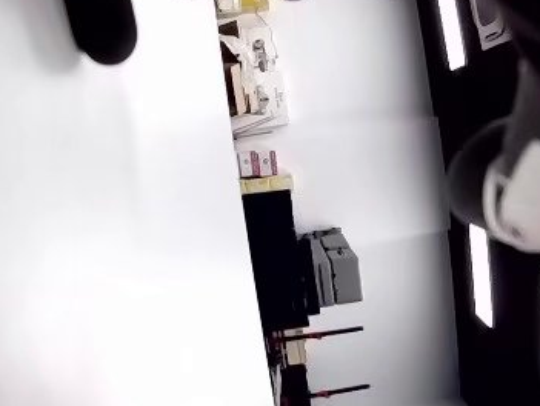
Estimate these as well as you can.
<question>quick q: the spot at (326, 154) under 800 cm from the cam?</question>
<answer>yes</answer>
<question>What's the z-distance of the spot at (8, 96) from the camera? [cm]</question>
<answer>9 cm</answer>
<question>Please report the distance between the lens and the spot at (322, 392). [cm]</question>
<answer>429 cm</answer>
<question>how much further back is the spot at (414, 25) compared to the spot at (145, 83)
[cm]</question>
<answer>392 cm</answer>
